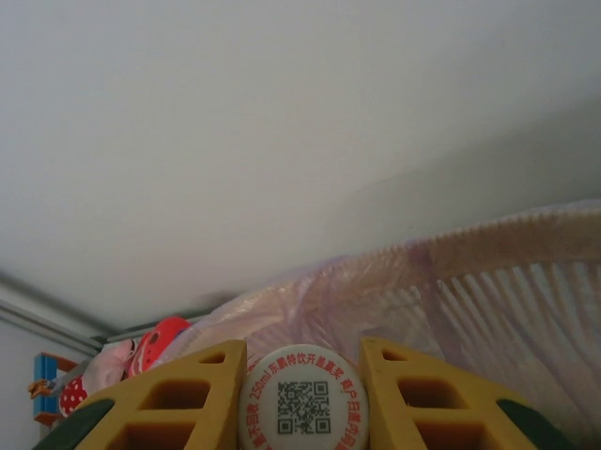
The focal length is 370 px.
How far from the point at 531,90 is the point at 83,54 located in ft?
1.388

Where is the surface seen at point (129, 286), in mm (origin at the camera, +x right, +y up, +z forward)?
(-343, -124, 732)

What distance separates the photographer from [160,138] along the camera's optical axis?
42.4cm

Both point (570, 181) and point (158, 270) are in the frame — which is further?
point (158, 270)

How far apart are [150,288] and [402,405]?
739mm

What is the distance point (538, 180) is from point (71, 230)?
670mm

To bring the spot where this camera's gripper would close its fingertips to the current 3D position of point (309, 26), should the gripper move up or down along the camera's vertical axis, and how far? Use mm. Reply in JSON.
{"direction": "up", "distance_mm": 201}

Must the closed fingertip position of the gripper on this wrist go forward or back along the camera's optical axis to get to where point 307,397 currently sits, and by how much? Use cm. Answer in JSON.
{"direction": "back", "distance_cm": 2.0}

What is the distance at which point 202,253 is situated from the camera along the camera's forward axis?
600 mm

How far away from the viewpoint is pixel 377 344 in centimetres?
8.7

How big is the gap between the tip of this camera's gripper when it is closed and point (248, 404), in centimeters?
2.3

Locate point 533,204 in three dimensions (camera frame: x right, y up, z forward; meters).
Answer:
(0.268, 0.022, 0.423)

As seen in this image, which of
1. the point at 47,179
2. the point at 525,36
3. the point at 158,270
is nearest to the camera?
the point at 525,36

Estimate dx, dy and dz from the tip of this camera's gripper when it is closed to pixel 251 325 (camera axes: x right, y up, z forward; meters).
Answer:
(-0.024, -0.013, 0.077)

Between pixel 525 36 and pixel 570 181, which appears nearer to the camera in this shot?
pixel 525 36

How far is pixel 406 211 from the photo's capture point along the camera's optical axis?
465mm

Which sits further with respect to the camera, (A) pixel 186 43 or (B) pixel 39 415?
(B) pixel 39 415

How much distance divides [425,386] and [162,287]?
2.331ft

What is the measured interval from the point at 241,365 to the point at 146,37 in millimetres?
350

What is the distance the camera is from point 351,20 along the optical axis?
30.3 cm

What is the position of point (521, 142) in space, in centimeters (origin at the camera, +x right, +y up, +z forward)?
(22.1, 8.3, 36.9)

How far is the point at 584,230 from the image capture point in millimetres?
119

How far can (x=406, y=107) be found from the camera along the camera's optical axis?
1.171 ft

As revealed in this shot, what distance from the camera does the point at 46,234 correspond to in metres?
0.627

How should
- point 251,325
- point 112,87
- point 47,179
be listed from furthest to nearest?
point 47,179, point 112,87, point 251,325

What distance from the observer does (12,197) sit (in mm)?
553

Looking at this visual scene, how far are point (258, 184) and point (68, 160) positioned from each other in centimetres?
24.9
